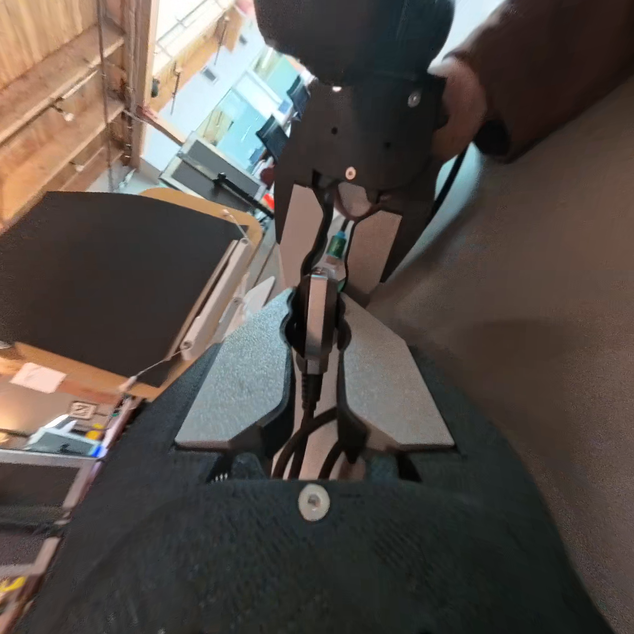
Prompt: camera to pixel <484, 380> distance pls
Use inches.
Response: 5.4

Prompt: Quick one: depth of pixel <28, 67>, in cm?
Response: 320.9

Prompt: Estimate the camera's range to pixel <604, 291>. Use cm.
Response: 11.7

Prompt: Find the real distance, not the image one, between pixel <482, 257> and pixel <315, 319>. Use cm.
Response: 12.9

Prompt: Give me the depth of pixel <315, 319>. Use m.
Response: 0.119

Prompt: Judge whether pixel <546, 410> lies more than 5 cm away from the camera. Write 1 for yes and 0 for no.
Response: 1

